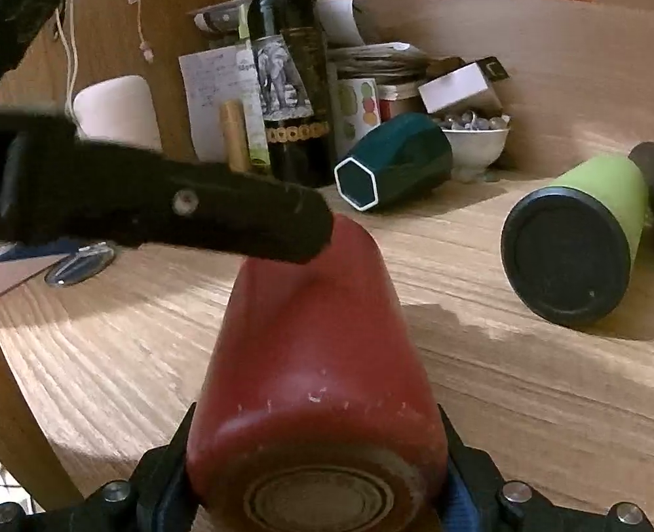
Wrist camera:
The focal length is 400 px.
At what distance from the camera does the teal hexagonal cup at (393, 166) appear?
The teal hexagonal cup at (393, 166) sits about 305 millimetres away.
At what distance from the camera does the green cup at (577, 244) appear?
The green cup at (577, 244) sits about 153 millimetres away.
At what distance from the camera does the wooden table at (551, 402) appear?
The wooden table at (551, 402) sits about 132 millimetres away.
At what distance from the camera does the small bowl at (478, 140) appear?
The small bowl at (478, 140) sits about 375 millimetres away.
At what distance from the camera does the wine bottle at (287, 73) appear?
The wine bottle at (287, 73) sits about 361 millimetres away.
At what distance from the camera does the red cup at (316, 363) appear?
The red cup at (316, 363) sits about 78 millimetres away.
